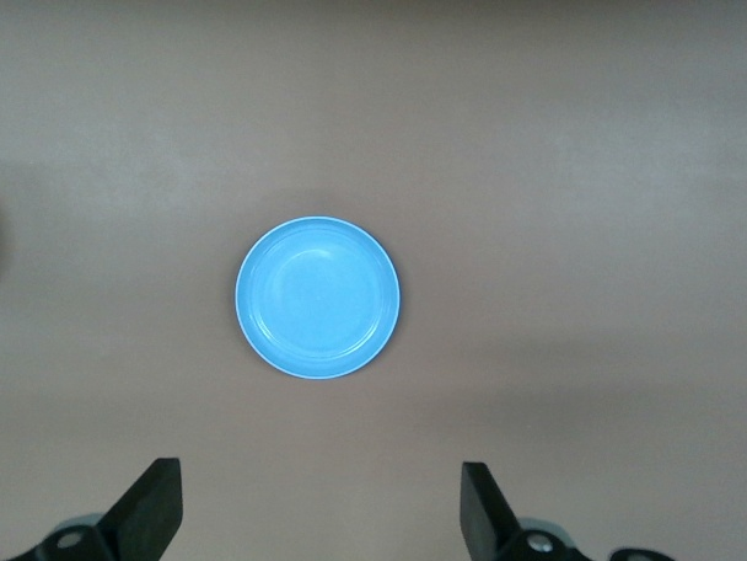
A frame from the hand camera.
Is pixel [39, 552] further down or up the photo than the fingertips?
Down.
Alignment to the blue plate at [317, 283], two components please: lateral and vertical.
34 mm to the left, 27 mm up.
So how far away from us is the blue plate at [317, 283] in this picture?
593 mm.
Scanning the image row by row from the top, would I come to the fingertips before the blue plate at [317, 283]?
No.
